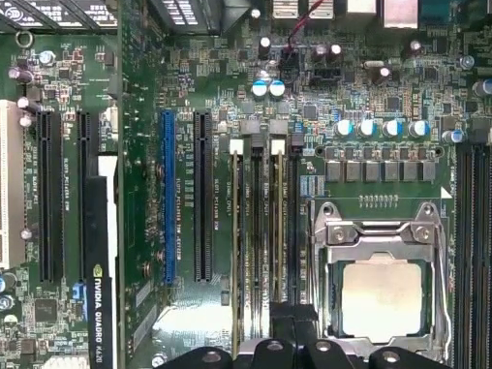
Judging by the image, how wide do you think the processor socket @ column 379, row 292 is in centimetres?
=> ~4.4 centimeters
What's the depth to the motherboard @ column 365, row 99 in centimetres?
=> ~21.0 centimeters
